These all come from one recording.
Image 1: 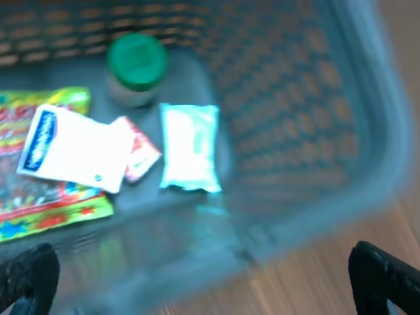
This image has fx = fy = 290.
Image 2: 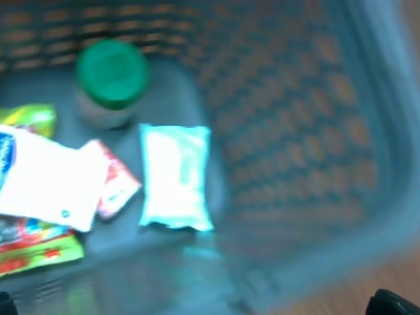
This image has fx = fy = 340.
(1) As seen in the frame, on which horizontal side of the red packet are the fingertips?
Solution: right
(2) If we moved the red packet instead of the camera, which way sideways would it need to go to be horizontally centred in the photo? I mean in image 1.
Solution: right
